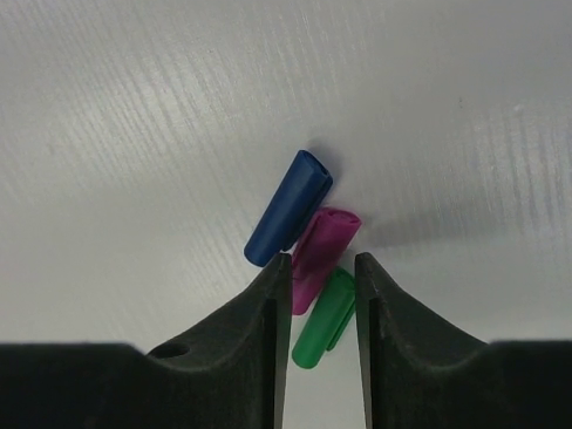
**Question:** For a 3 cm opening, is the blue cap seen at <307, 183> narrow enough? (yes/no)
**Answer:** Yes.

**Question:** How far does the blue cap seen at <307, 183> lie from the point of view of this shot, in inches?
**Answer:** 5.5 in.

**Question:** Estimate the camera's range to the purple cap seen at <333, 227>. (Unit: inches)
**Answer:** 5.7 in.

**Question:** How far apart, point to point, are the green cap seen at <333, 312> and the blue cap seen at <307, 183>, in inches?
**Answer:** 2.0 in.

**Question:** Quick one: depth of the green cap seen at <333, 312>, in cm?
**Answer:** 16.2 cm.

